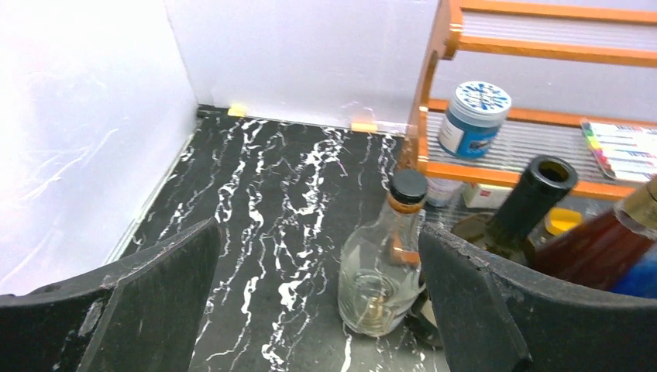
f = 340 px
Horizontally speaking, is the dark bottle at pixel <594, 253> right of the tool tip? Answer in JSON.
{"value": true}
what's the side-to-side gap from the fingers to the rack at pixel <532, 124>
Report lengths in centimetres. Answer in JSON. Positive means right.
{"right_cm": 28.7}
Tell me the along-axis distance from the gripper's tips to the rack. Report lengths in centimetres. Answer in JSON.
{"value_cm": 27.3}
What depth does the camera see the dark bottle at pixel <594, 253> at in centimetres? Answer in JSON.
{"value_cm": 25.5}
